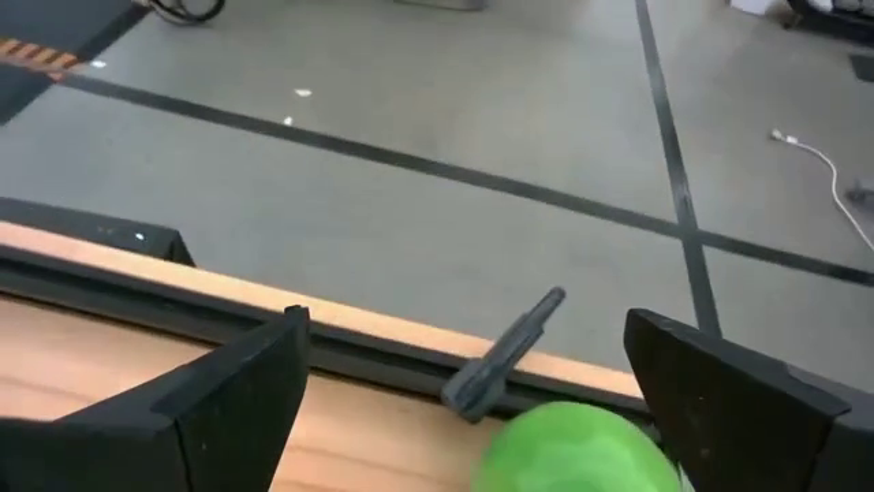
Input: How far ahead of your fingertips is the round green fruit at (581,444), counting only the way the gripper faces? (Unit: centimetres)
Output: 3.4 cm
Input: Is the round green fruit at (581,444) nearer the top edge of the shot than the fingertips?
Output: No
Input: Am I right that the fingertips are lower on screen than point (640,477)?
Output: No
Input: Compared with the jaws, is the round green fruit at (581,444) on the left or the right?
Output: Right
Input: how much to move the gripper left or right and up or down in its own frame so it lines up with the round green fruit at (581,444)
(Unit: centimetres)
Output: 4.5 cm right, 7.3 cm down
